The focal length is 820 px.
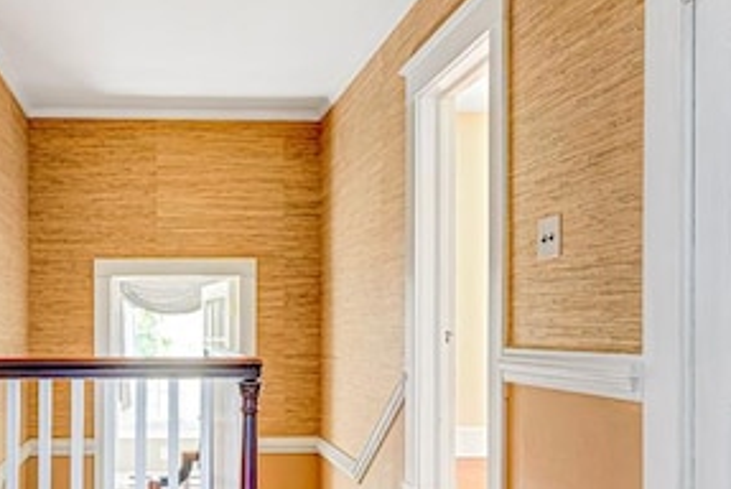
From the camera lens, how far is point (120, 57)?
15.8 feet

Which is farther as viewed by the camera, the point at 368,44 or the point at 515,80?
the point at 368,44

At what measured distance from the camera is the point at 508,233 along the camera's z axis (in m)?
3.11

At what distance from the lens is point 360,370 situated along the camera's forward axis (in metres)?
5.05

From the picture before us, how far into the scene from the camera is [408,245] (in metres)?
4.16

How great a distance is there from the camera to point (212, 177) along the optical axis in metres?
6.03

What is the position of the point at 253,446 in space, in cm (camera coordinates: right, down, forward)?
(-33, 59, 234)

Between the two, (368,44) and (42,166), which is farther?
(42,166)

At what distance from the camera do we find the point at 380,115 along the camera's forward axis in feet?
15.6

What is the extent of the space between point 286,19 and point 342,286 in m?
1.85

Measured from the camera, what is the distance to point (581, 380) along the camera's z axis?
2.49 metres

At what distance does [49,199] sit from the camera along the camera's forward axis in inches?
226

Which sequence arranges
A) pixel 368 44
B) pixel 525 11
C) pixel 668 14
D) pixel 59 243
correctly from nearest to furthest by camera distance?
1. pixel 668 14
2. pixel 525 11
3. pixel 368 44
4. pixel 59 243

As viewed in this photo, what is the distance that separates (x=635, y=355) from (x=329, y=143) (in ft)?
13.0

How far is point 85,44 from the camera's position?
4.57 metres

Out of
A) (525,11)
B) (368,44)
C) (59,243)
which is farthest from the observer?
(59,243)

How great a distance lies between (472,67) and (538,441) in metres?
1.70

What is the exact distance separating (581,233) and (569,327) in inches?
11.1

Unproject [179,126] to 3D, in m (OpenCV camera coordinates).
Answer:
(-1.37, -0.86, 6.01)

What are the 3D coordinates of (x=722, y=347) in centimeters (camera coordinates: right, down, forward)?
(76, 24, 201)

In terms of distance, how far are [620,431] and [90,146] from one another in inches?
181

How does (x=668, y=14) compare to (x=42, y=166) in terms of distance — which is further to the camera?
(x=42, y=166)

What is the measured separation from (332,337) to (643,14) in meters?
3.77
